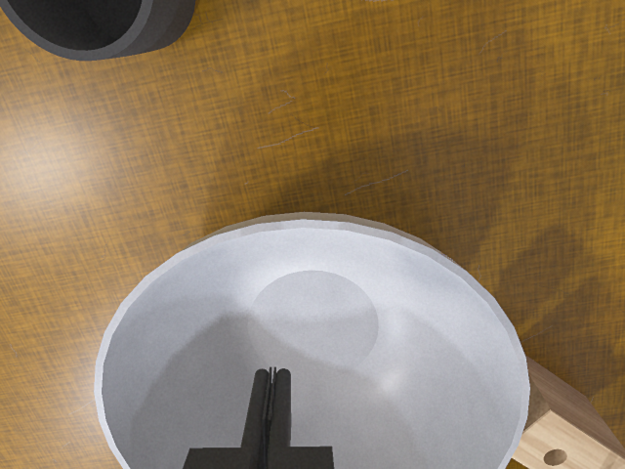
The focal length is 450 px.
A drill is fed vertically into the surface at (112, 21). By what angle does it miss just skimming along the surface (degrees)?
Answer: 90
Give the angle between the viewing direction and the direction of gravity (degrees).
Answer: 23
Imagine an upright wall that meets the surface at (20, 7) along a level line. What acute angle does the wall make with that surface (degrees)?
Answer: 1
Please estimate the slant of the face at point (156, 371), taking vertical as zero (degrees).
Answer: 31
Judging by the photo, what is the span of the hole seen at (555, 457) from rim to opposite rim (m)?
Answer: 0.011
